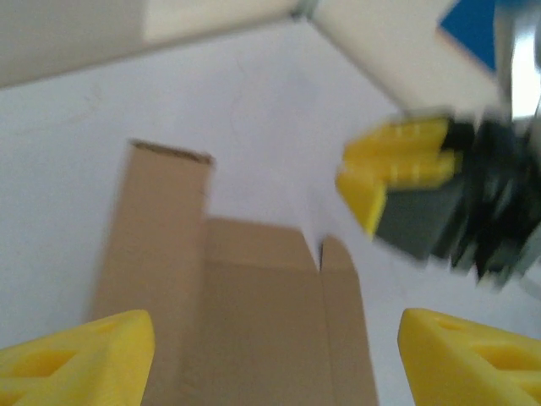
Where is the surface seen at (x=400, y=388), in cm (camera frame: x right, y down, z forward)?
(13.9, 20.0, 35.4)

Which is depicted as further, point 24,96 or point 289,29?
point 289,29

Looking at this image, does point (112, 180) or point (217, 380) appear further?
point (112, 180)

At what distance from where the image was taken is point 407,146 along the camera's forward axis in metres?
0.207

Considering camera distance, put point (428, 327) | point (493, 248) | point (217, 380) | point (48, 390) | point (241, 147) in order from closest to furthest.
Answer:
point (48, 390) < point (428, 327) < point (493, 248) < point (217, 380) < point (241, 147)

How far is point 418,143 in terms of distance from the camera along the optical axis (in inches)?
8.04

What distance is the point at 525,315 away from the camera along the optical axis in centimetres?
47.7

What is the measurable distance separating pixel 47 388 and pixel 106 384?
0.62 inches

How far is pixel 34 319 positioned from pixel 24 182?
0.133 metres

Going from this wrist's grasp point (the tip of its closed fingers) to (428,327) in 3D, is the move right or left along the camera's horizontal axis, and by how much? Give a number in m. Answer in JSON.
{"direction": "right", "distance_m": 0.035}

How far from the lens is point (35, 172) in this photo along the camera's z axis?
326mm

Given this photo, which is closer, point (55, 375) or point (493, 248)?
point (55, 375)

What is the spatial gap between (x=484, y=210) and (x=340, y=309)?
0.240 m

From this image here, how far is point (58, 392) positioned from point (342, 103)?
57.4cm

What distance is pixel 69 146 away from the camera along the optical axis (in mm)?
352

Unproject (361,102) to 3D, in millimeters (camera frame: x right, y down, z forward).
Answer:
(161, -178, 591)

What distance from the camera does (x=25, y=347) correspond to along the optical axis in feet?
0.231

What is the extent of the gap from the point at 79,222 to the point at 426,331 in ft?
1.071

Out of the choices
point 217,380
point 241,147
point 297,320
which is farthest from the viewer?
point 241,147

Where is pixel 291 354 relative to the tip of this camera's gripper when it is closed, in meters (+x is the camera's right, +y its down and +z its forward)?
(0.019, 0.116, 0.235)

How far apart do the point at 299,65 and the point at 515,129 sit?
45.0 centimetres

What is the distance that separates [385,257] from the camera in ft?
1.427

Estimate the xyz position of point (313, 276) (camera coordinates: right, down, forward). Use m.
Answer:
(0.048, 0.085, 0.382)

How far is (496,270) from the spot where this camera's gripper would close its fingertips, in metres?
0.141

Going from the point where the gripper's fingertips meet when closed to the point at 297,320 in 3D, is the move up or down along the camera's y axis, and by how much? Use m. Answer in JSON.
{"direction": "down", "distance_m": 0.089}

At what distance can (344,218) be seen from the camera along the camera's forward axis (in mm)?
443

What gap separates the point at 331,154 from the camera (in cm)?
49.7
